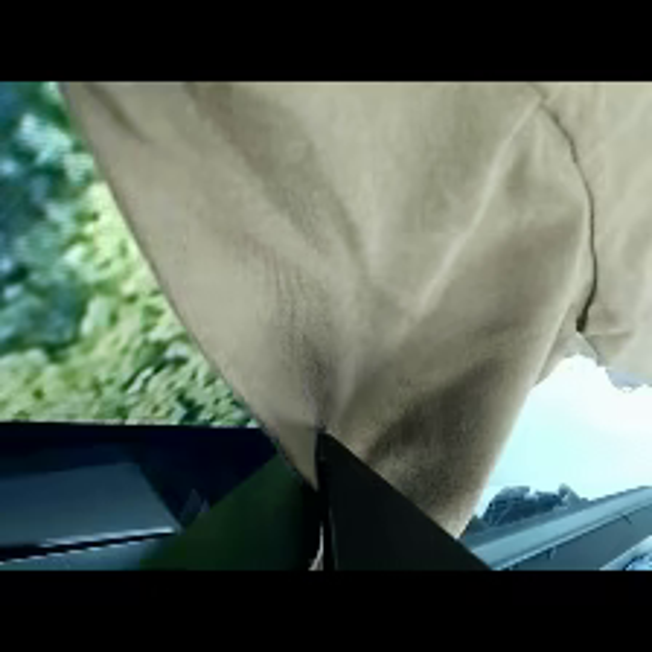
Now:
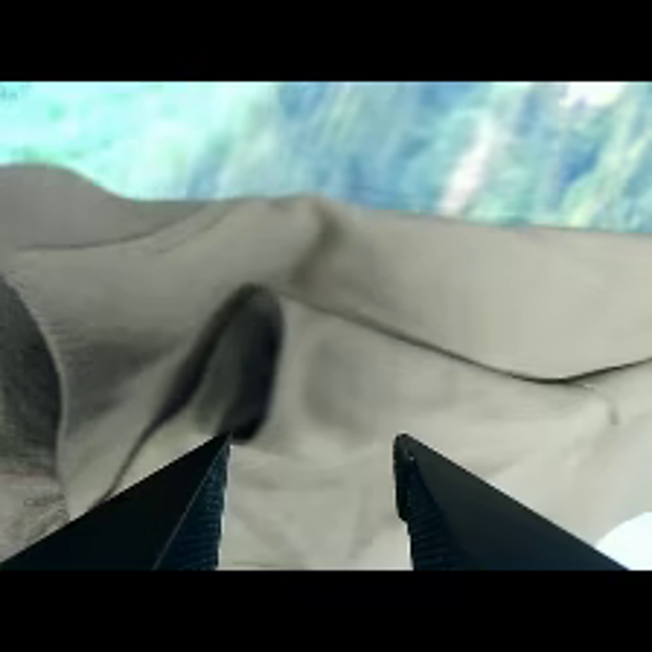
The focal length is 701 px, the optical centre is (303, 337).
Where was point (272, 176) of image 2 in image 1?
out of view
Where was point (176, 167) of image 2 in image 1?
out of view
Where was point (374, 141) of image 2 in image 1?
out of view
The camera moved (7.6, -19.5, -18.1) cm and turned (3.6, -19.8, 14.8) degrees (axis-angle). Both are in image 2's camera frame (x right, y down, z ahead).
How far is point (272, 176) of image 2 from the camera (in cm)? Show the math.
Same point in image 1: out of view, so can't triangulate
Estimated depth: about 19.9 cm
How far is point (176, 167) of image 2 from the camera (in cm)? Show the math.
Same point in image 1: out of view, so can't triangulate
Estimated depth: about 18.4 cm
